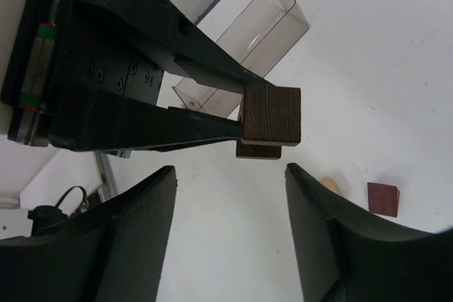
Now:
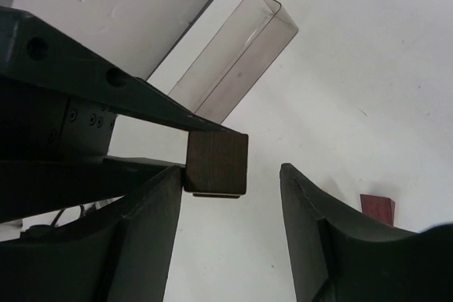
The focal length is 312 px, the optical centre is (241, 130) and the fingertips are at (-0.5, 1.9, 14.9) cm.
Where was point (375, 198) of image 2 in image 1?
[382, 186]
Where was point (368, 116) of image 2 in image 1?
[376, 111]
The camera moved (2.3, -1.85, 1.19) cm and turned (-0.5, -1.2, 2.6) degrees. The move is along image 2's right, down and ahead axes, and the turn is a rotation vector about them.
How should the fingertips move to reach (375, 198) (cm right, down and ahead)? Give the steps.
In image 1: (382, 186)
Lens distortion: small
Without the rotation = (382, 186) rotated by (0.5, 1.2, -2.6) degrees = (392, 177)
Parallax in y = 177 - 198 = -21 px
Pixels from centre = 177 - 130 = 47 px
Depth = (focal length × move down - pixels from centre × move ahead) / parallax = (312 × (-1.85) - 47 × 1.19) / (-21) = (-577.2 - 55.93) / (-21) = -633.13 / (-21) = 30.1 cm
Right of the camera ≈ 13.1 cm
Down from the camera ≈ 6.6 cm
Offset = (right, down, depth) - fingertips = (13.1, 6.6, 30.1) - (-0.5, 1.9, 14.9) = (13.6, 4.7, 15.2) cm
If I closed now, would that point be between the fingertips? no
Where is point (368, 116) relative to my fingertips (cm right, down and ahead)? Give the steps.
In image 1: (376, 111)
Lens distortion: small
Without the rotation = (376, 111) rotated by (0.5, 1.2, -2.6) degrees = (383, 102)
Parallax in x = 383 - 368 = 15 px
Pixels from centre = 383 - 241 = 142 px
Depth = (focal length × move right - pixels from centre × move ahead) / parallax = (312 × 2.3 - 142 × 1.19) / 15 = (717.6 - 168.98) / 15 = 548.62 / 15 = 36.6 cm
Right of the camera = (x - centre x) × depth / focal length = (368 - 241) × 36.6 / 312 = 14.9 cm
Down from the camera = (y - centre y) × depth / focal length = (116 - 130) × 36.6 / 312 = -1.6 cm
Offset = (right, down, depth) - fingertips = (14.9, -1.6, 36.6) - (-0.5, 1.9, 14.9) = (15.4, -3.5, 21.7) cm
If I closed now, would that point be between the fingertips? no
